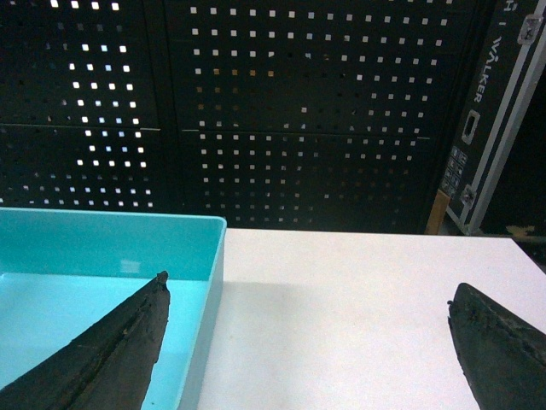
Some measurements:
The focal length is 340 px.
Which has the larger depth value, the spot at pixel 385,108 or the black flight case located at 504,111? the black flight case located at 504,111
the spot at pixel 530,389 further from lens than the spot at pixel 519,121 no
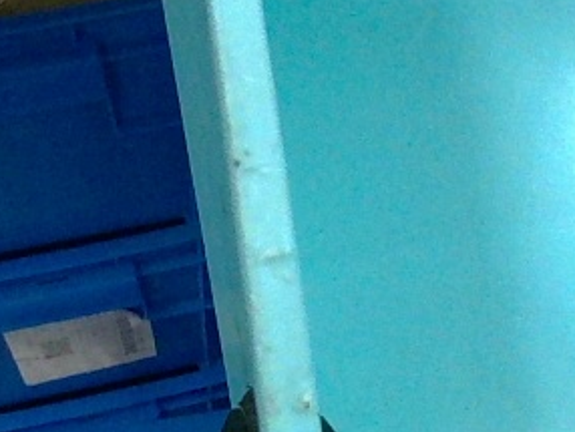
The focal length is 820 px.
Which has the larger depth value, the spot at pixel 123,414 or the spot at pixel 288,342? the spot at pixel 123,414
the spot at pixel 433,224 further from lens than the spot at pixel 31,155 no
